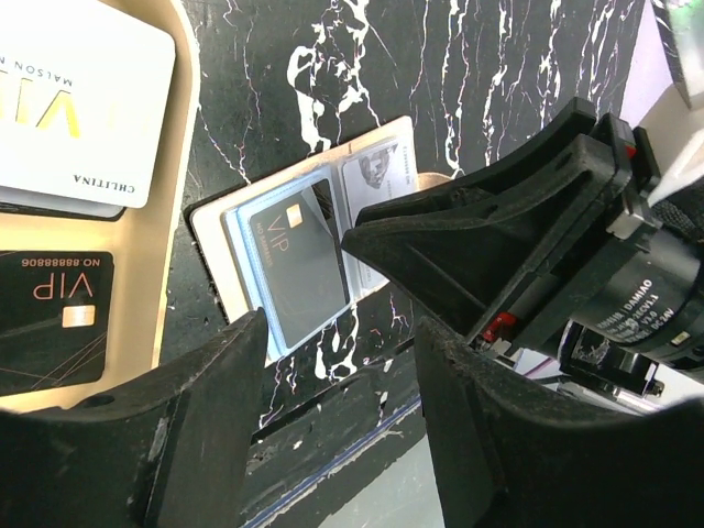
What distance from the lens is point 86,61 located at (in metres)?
0.122

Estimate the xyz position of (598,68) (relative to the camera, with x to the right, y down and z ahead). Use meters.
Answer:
(0.285, -0.222, 0.476)

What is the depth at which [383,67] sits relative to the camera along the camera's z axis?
0.253m

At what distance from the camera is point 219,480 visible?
9.4 centimetres

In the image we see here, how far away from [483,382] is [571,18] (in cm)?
44.4

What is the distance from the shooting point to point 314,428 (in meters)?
0.309

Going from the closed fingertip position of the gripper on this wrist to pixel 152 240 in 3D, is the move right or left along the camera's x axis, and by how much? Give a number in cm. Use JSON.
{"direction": "left", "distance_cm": 6.8}

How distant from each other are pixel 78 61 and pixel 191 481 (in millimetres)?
117

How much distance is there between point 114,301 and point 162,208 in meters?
0.051

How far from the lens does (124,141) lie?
13.5 centimetres

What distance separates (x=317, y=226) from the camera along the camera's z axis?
236 mm

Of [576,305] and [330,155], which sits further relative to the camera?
[330,155]

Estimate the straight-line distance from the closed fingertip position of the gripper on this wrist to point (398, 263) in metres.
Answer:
0.075

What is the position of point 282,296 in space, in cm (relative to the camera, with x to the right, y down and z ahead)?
(-3.3, 1.6, 23.3)

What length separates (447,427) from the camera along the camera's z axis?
0.099m

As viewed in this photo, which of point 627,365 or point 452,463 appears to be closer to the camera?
point 452,463

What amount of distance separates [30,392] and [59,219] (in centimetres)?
6.8

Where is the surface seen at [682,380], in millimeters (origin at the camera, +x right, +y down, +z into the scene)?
(298, 99, 374)

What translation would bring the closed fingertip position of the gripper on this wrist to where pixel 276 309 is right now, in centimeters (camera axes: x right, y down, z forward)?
(-3.4, 0.4, 8.3)

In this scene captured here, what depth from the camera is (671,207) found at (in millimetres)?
167

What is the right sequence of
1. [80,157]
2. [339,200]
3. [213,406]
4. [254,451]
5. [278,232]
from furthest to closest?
[254,451] → [339,200] → [278,232] → [80,157] → [213,406]

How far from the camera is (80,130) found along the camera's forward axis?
0.412 feet

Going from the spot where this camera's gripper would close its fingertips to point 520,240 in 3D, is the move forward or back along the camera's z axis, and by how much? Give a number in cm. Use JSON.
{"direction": "forward", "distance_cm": 2.6}

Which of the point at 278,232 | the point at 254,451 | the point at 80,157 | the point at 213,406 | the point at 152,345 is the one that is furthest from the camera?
the point at 254,451

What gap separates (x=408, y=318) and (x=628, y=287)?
0.645 feet

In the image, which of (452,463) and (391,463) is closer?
(452,463)

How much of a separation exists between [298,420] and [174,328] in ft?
0.416
